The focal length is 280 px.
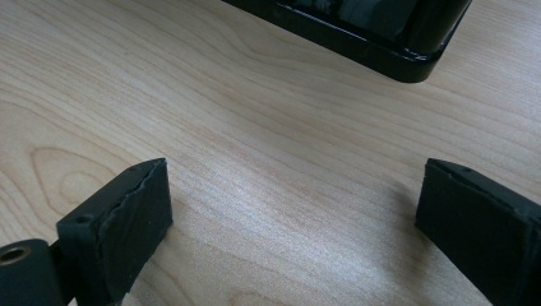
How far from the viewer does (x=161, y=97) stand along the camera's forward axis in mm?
126

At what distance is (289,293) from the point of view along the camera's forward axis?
88mm

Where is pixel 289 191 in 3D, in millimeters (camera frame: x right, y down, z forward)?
(7, 15, 104)

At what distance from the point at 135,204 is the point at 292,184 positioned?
0.057m

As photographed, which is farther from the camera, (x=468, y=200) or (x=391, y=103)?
(x=391, y=103)

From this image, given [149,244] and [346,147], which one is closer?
[149,244]

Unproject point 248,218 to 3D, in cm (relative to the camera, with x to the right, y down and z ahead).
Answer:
(-0.8, 2.4, 10.0)

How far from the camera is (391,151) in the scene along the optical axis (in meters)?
0.111

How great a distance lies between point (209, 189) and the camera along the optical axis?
105 millimetres

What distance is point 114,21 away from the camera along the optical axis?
14.9cm

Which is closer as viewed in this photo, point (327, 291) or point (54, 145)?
point (327, 291)

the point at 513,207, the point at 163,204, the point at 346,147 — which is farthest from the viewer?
the point at 346,147

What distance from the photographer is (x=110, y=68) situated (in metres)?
0.134

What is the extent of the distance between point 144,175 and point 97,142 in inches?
2.37

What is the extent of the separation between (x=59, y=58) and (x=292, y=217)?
0.458ft

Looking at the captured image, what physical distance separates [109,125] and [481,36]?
0.186m

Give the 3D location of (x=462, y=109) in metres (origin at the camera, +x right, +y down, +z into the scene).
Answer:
(0.084, -0.019, 0.121)

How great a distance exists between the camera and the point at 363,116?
11.9 centimetres

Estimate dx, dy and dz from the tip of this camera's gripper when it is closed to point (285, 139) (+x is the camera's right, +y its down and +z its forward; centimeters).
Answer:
(-0.3, -1.2, 0.2)

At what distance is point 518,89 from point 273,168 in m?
0.118

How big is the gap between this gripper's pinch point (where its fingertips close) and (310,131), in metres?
0.018

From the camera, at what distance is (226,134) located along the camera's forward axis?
4.57 inches

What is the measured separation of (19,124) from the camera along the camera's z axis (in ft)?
0.396

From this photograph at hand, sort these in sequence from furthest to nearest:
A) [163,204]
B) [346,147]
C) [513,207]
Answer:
[346,147] → [163,204] → [513,207]

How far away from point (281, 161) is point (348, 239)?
0.038 meters

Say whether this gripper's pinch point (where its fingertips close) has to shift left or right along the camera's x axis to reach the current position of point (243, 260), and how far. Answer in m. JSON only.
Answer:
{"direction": "left", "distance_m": 0.018}

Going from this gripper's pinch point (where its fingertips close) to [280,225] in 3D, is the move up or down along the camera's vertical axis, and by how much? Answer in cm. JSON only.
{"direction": "down", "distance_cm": 1.9}
